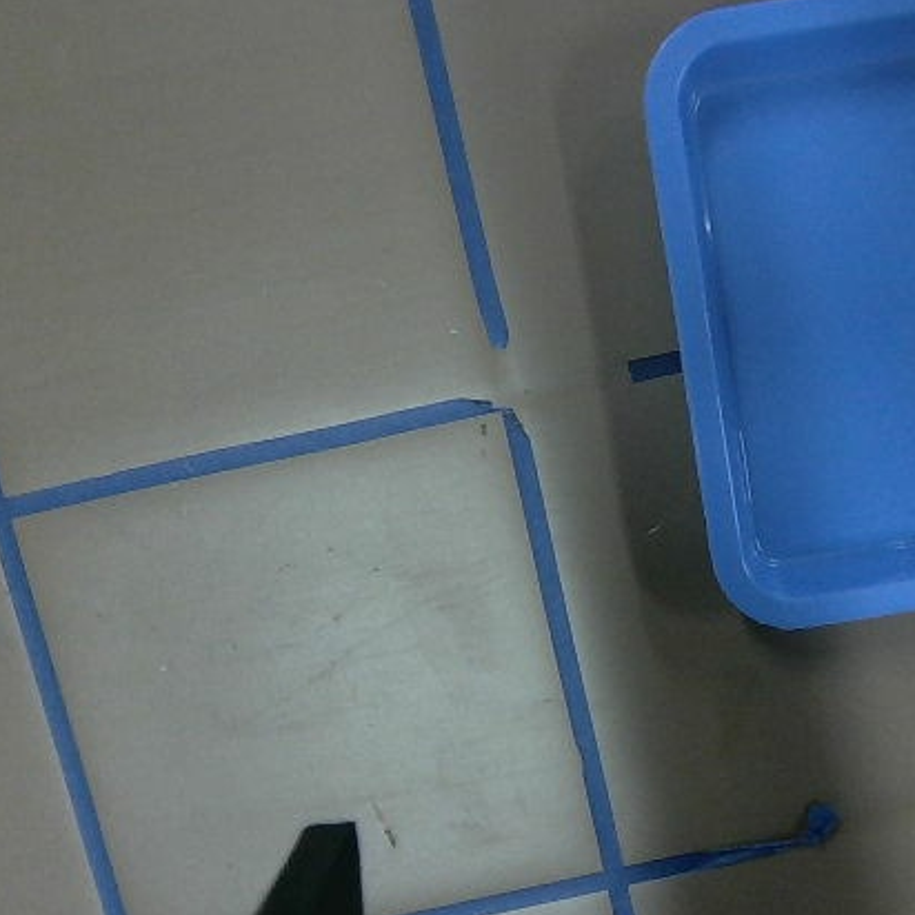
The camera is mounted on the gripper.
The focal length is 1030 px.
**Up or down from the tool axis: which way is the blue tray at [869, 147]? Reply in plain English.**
You'd move up.

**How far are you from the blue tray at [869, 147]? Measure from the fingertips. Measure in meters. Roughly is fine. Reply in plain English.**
I'd put it at 0.38 m.

